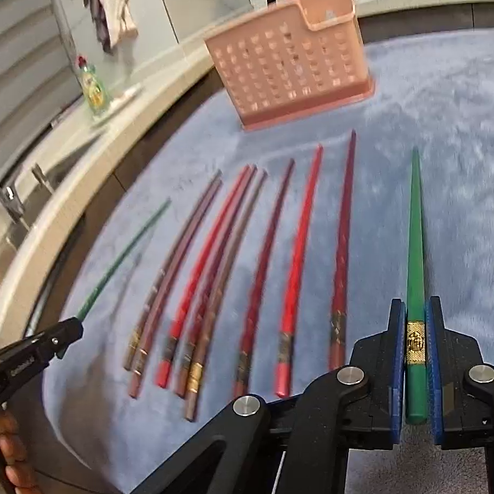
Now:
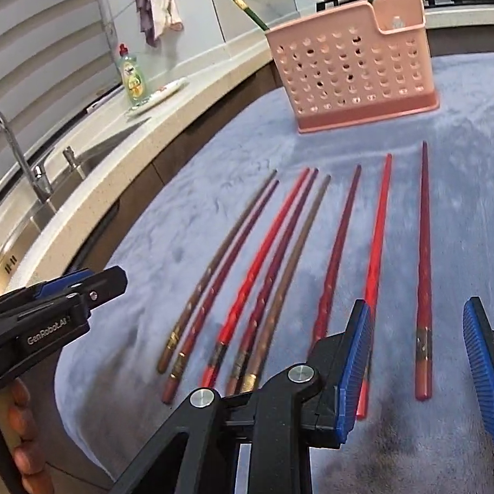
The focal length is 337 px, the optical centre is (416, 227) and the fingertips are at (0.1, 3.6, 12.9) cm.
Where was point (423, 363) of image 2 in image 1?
[336, 345]
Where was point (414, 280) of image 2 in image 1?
[332, 267]
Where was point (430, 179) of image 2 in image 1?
[355, 167]
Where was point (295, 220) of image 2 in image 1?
[235, 218]
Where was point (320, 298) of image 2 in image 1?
[252, 290]
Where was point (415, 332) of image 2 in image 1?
[330, 317]
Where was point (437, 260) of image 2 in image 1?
[354, 247]
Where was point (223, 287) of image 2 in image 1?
[174, 287]
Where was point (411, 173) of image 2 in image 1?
[338, 162]
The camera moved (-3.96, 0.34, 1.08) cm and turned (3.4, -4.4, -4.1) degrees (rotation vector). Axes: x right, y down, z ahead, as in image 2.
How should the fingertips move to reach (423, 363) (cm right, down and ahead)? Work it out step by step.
In image 1: (336, 345)
Lens distortion: too large to triangulate
Depth ≈ 16.3 cm
Right of the camera ≈ 0.4 cm
Down from the camera ≈ 7.0 cm
From the fingertips = (right, down, depth) - fingertips = (0.4, 7.0, 16.3) - (0.1, 3.6, 12.9) = (0.3, 3.4, 3.4) cm
If I closed now, would that point be between the fingertips? no
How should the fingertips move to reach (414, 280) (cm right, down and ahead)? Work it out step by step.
In image 1: (332, 267)
Lens distortion: small
Without the rotation = (332, 267) rotated by (-3.4, 4.4, 4.1) degrees = (355, 281)
Parallax in x = 355 - 414 = -59 px
Pixels from centre = 355 - 416 = -61 px
Depth = (focal length × move right - pixels from centre × move ahead) / parallax = (337 × (-3.96) - (-61) × 1.08) / (-59) = (-1334.52 - (-65.88)) / (-59) = -1268.64 / (-59) = 21.5 cm
Right of the camera = (x - centre x) × depth / focal length = (414 - 416) × 21.5 / 337 = -0.1 cm
Down from the camera = (y - centre y) × depth / focal length = (280 - 227) × 21.5 / 337 = 3.4 cm
From the fingertips = (right, down, depth) - fingertips = (-0.1, 3.4, 21.5) - (0.1, 3.6, 12.9) = (-0.2, -0.2, 8.6) cm
If I closed now, would that point be between the fingertips? no
